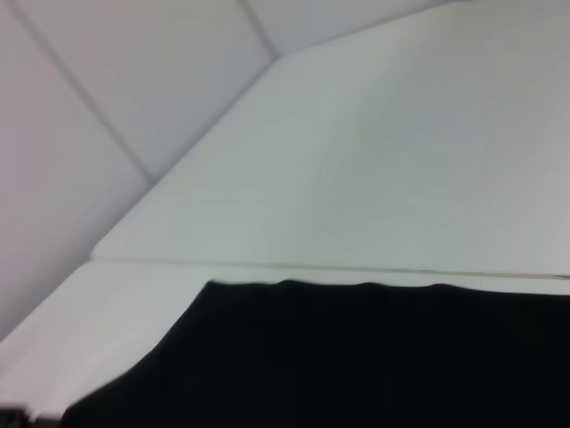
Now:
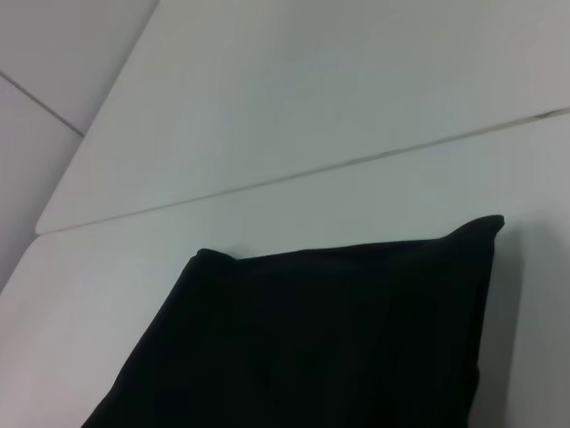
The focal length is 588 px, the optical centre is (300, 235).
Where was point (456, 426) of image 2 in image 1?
out of view
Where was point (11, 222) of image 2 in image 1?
[72, 241]
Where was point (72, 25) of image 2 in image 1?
[176, 88]
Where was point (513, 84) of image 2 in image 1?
[547, 242]
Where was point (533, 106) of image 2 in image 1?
[560, 265]
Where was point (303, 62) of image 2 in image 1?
[370, 173]
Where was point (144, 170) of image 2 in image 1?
[206, 226]
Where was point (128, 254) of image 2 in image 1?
[173, 297]
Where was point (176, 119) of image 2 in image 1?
[246, 190]
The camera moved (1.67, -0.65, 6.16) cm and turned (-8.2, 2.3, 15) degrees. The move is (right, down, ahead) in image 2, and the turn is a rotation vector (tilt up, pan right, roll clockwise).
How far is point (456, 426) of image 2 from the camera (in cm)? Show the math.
In image 1: out of view, so can't triangulate
Depth ≈ 27.6 cm
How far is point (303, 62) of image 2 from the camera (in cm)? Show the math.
In image 1: (370, 173)
Lens distortion: small
Corrected for the turn = (370, 173) rotated by (8.2, -2.3, -15) degrees = (318, 74)
Parallax in x = 318 − 303 = 15 px
Pixels from centre = 318 − 300 = 18 px
Depth = (focal length × move right − pixels from centre × move ahead) ÷ parallax = (588 × 1.67 − 18 × 6.16) ÷ 15 = (981.96 − 110.88) ÷ 15 = 871.08 ÷ 15 = 58.1 cm
